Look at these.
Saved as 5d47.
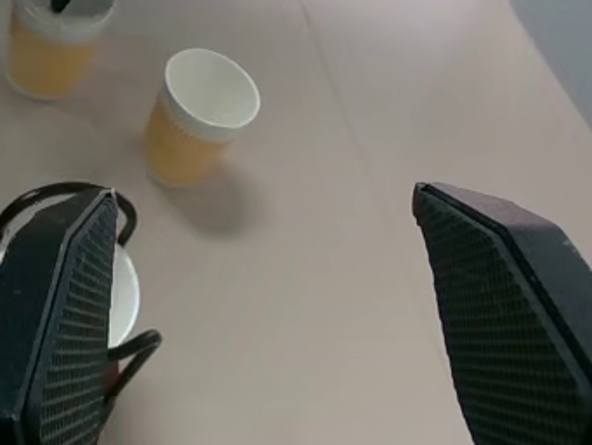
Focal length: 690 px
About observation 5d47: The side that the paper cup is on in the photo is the left.
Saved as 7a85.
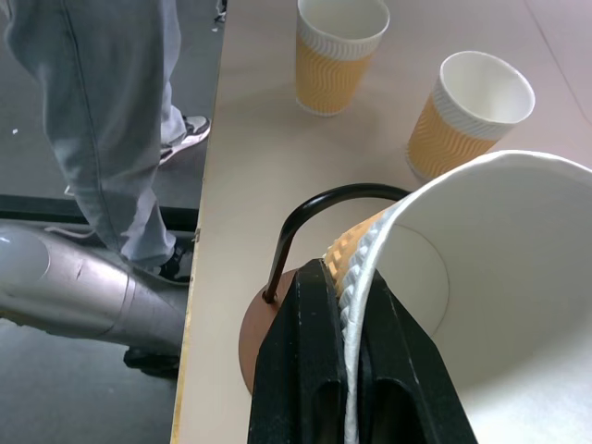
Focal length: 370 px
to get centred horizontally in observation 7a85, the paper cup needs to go left.
